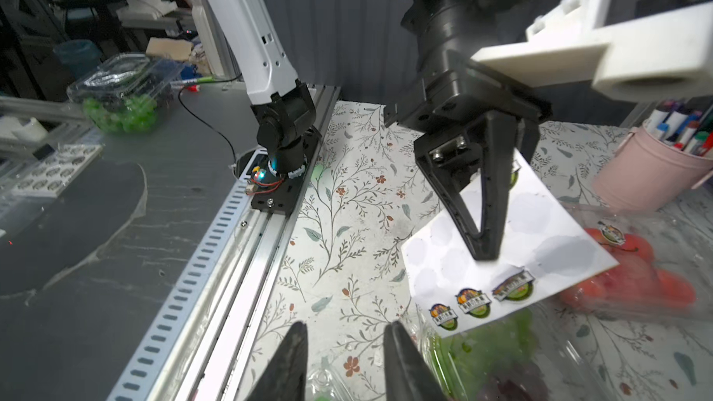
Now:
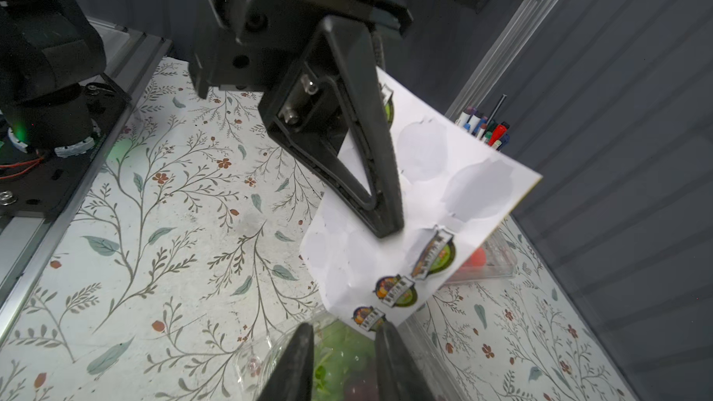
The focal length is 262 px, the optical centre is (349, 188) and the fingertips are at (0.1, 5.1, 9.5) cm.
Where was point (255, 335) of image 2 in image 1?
[409, 315]
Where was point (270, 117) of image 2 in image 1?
[422, 152]
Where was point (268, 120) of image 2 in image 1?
[419, 153]
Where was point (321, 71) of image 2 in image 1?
[473, 138]
